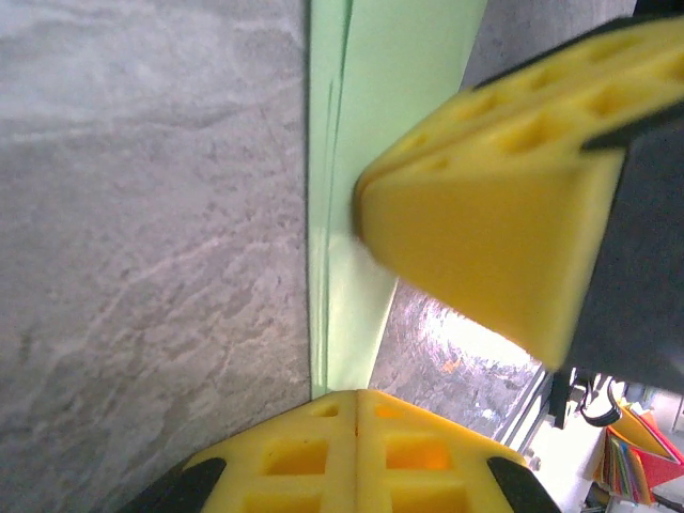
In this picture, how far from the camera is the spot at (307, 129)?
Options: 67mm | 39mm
67mm
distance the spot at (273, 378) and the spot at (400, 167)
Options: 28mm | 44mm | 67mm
44mm
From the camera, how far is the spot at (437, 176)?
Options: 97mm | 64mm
64mm
